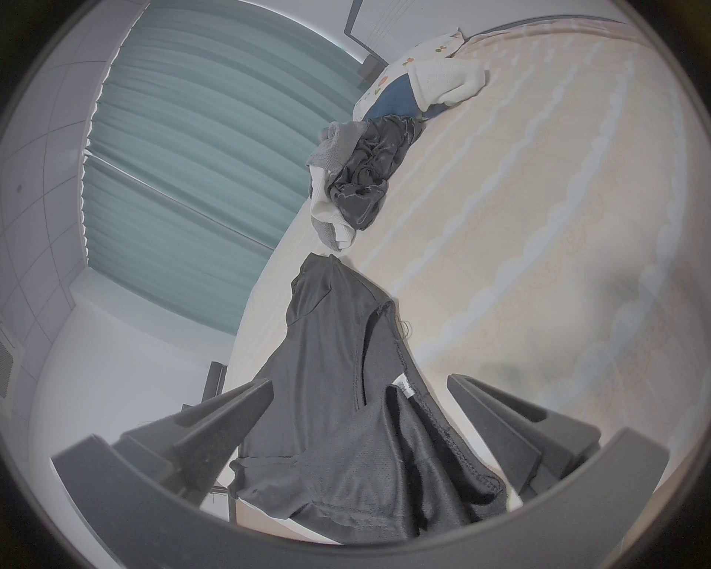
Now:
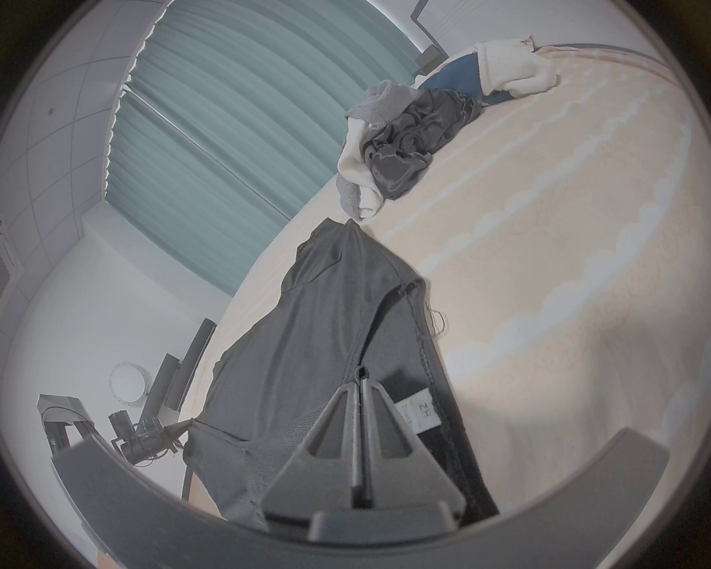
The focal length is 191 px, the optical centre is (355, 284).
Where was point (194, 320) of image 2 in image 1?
[202, 365]
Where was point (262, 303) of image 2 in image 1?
[270, 337]
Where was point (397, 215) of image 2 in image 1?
[367, 245]
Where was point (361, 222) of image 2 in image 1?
[340, 254]
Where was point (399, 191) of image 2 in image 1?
[365, 223]
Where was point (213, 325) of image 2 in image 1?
[222, 366]
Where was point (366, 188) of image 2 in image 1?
[338, 224]
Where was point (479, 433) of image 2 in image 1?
[441, 394]
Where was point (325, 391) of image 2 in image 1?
[343, 393]
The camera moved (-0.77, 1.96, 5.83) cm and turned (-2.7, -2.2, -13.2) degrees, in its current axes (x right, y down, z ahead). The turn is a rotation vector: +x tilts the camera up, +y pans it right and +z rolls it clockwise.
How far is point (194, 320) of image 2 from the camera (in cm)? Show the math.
In image 1: (202, 365)
Lens distortion: too large to triangulate
Depth: about 200.2 cm
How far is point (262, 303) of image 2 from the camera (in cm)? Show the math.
In image 1: (270, 337)
Lens distortion: small
Corrected for the turn = (270, 337) rotated by (2.7, 2.2, 13.2) degrees = (271, 307)
Shift in x = 271 - 262 = 9 px, too small to triangulate
Depth: about 47.0 cm
